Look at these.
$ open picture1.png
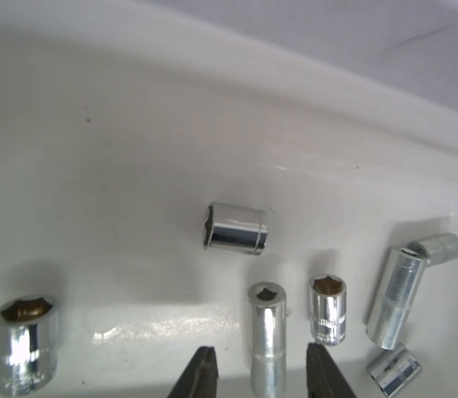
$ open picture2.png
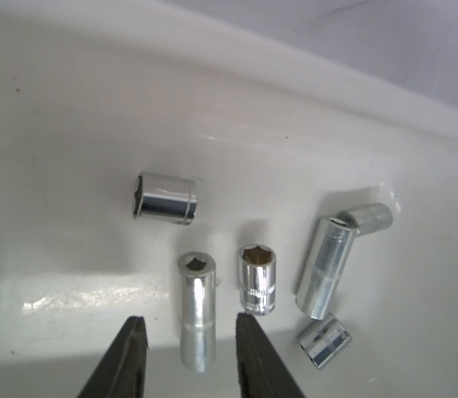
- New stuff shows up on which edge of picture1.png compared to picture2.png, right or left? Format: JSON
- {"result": "left"}
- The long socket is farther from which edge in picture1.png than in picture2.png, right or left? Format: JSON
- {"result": "left"}
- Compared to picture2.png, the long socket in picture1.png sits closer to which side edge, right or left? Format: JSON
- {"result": "right"}
